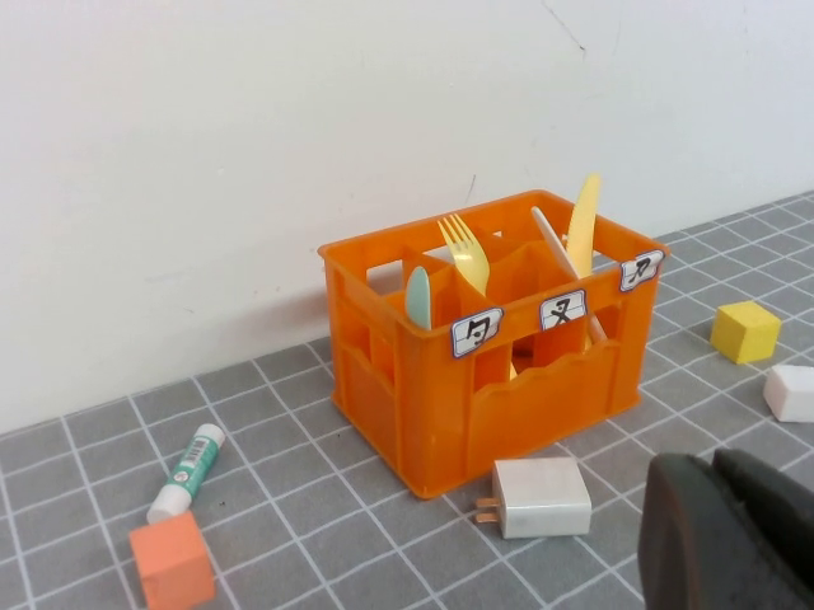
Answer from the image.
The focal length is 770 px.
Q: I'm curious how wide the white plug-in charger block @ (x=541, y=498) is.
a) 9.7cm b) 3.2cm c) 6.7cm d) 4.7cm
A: c)
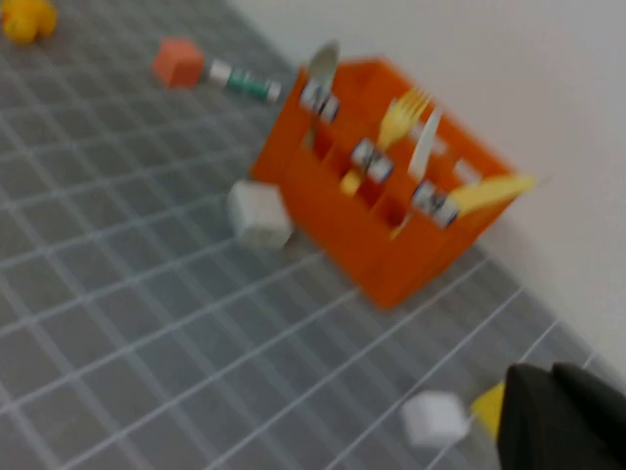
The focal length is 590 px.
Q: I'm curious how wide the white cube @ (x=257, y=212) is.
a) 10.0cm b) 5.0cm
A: b)
